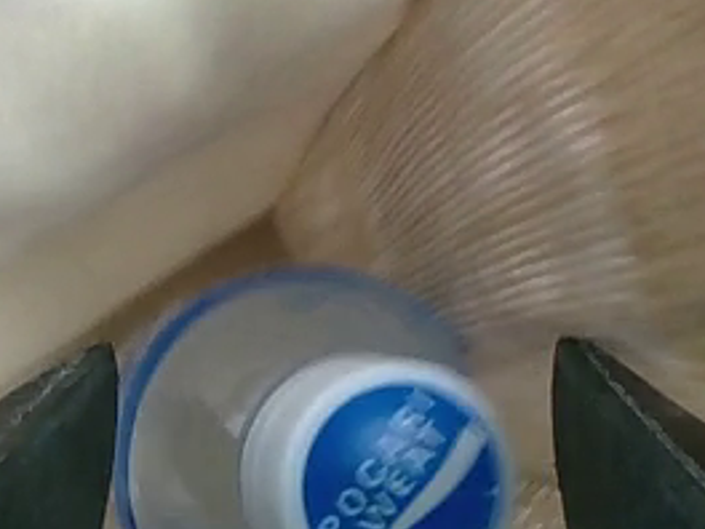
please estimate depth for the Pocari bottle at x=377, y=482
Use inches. Roughly 4.8in from the viewpoint.
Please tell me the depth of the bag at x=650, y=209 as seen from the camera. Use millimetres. It's about 118mm away.
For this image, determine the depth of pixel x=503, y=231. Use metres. 0.147m from the camera.
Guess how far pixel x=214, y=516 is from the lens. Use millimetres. Around 145mm.
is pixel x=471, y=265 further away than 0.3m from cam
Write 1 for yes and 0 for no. 0
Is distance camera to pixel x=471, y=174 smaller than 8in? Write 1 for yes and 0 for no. 1
